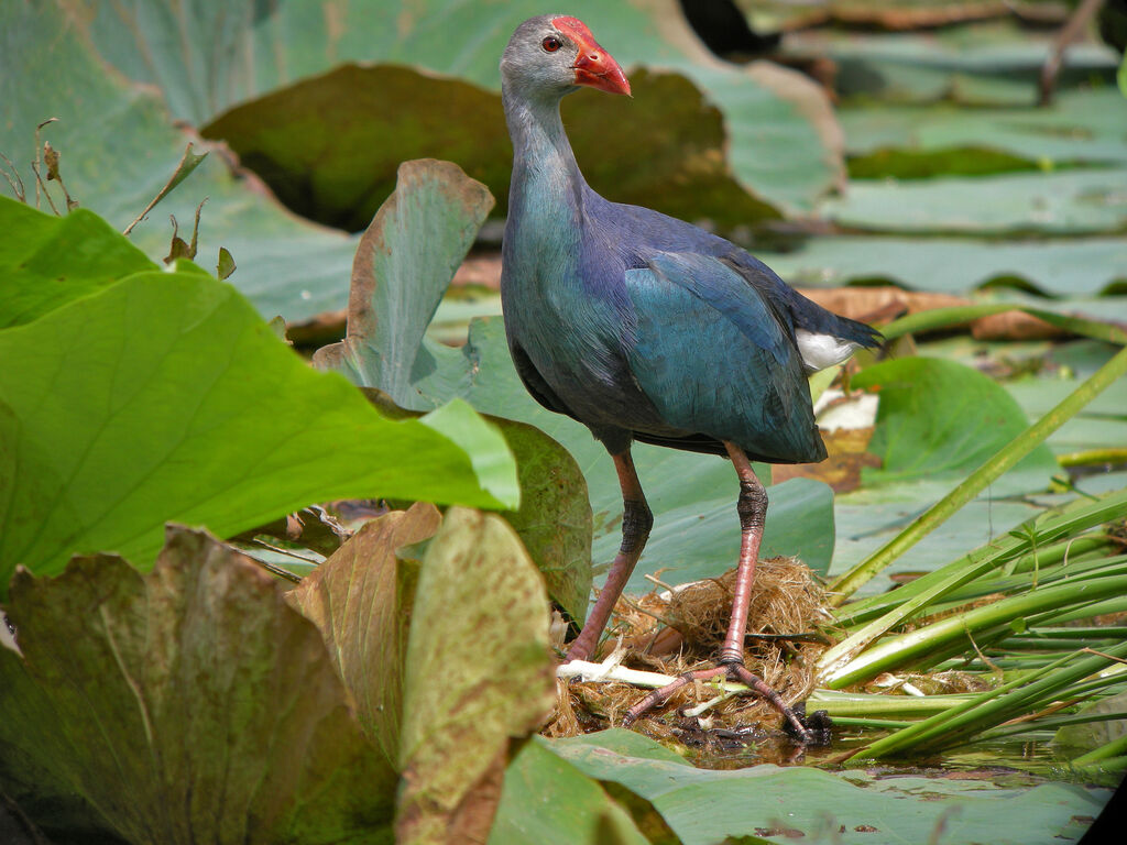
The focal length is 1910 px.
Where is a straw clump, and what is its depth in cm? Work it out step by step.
Pixel: (699, 644)
Edge pixels: (544, 732), (825, 605)
Apparent span = √((825 − 544)² + (732 − 605)²) = 308 px
Physical span ≈ 17.9 cm
Depth = focal length × physical span / apparent span = 1910 × 17.9 / 308 = 111.0 cm
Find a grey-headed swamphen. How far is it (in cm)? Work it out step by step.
Pixel: (647, 325)
Edge pixels: (523, 26), (805, 736)
Apparent span = √((805 − 523)² + (736 − 26)²) = 764 px
Physical span ≈ 42.3 cm
Depth = focal length × physical span / apparent span = 1910 × 42.3 / 764 = 105.8 cm
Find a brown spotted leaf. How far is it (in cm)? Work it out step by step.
Pixel: (370, 615)
Edge pixels: (376, 518), (387, 759)
Apparent span = √((387 − 376)² + (759 − 518)²) = 241 px
Physical span ≈ 10.7 cm
Depth = focal length × physical span / apparent span = 1910 × 10.7 / 241 = 84.8 cm
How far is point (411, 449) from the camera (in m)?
0.772
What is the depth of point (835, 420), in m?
1.482
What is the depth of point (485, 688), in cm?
72.3
